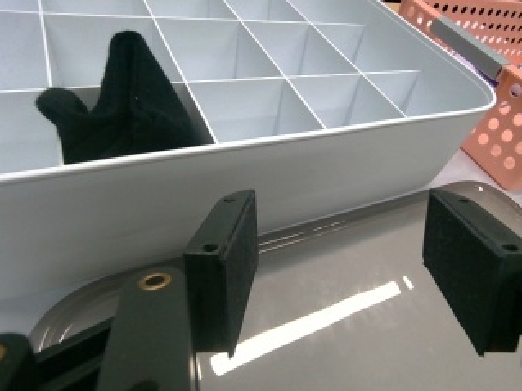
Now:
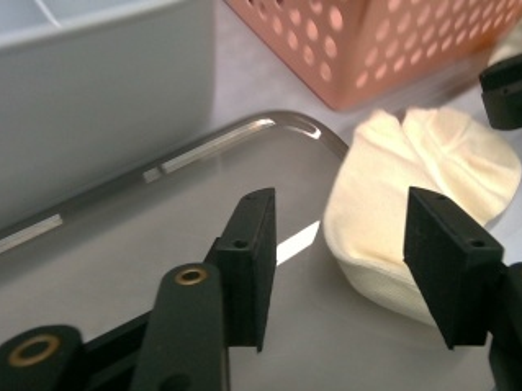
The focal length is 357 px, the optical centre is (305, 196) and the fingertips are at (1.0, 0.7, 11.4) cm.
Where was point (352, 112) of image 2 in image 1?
[517, 193]
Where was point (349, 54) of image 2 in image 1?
out of view
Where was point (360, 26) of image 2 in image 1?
out of view
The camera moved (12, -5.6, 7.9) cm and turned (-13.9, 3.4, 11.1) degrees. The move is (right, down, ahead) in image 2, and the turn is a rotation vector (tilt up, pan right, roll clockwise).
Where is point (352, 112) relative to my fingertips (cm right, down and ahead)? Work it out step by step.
Match in image 1: (517, 193)
Lens distortion: small
Corrected for the turn = (517, 193) rotated by (13.9, -3.4, -11.1) degrees = (485, 67)
Disparity in x = 485 - 352 = 133 px
Pixels from centre = 485 - 305 = 180 px
Depth = (focal length * move right - pixels from centre * move ahead) / disparity = (357 * 12 - 180 * 7.9) / 133 = (4284 - 1422) / 133 = 2862 / 133 = 21.5 cm
Right of the camera = (x - centre x) * depth / focal length = (352 - 305) * 21.5 / 357 = 2.8 cm
Down from the camera = (y - centre y) * depth / focal length = (112 - 196) * 21.5 / 357 = -5.1 cm
Offset = (right, down, depth) - fingertips = (2.8, -5.1, 21.5) - (1.0, 0.7, 11.4) = (1.8, -5.8, 10.1) cm
Would closing now pinch that exact spot? no
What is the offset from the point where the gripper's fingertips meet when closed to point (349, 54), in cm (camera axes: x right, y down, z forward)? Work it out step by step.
Match in image 1: out of view, so can't triangulate
Depth by eye ~ 17.2 cm
Right of the camera = (x - centre x) * depth / focal length = (349 - 305) * 17.2 / 357 = 2.1 cm
Down from the camera = (y - centre y) * depth / focal length = (54 - 196) * 17.2 / 357 = -6.8 cm
Offset = (right, down, depth) - fingertips = (2.1, -6.8, 17.2) - (1.0, 0.7, 11.4) = (1.1, -7.5, 5.8) cm
Would closing now pinch that exact spot? no
